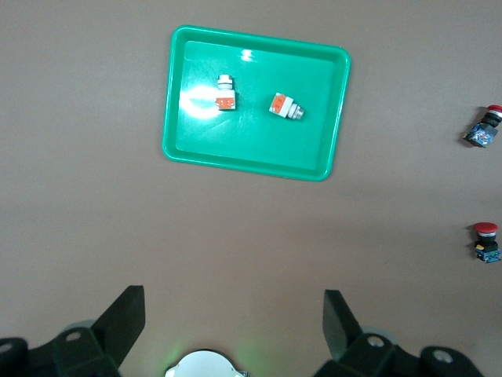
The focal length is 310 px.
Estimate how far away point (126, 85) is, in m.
0.598
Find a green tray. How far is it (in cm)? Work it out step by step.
Position in the image: (246, 137)
Endpoints: (167, 91), (339, 116)
Size in the image = sqrt((339 - 167)^2 + (116 - 91)^2) = 174 px
Real size: about 33.2 cm
Depth = focal length * real size / size in the image = 310 * 33.2 / 174 = 59.1 cm
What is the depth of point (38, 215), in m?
0.653
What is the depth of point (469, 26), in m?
0.566
